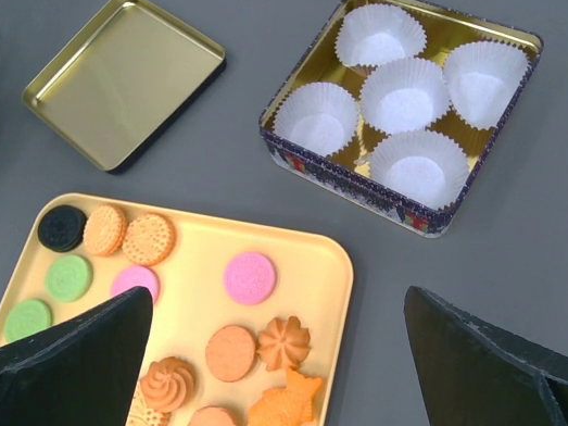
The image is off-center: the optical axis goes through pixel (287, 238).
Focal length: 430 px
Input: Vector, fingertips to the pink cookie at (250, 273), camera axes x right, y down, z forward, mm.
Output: (-27, 9, 207)
